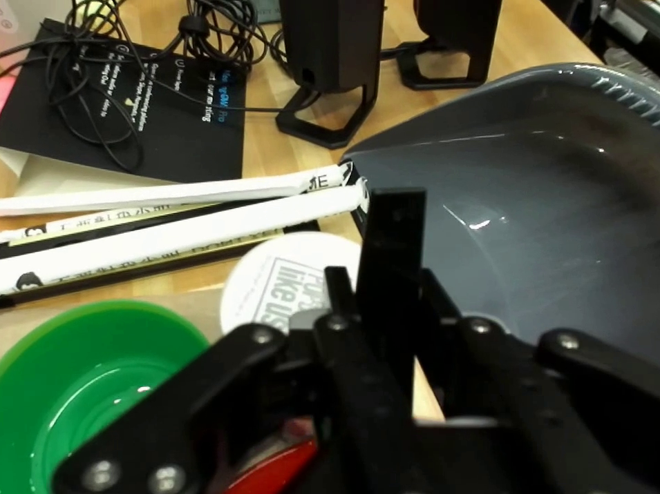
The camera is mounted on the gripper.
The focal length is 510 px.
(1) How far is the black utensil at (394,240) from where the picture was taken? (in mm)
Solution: Around 153 millimeters.
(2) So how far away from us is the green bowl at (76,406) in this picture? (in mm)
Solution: Its depth is about 260 millimeters.
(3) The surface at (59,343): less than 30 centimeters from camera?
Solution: yes
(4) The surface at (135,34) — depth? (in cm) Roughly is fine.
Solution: About 49 centimeters.
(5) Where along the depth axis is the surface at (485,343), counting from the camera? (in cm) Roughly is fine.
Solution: Close to 12 centimeters.
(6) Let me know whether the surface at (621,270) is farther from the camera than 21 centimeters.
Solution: yes
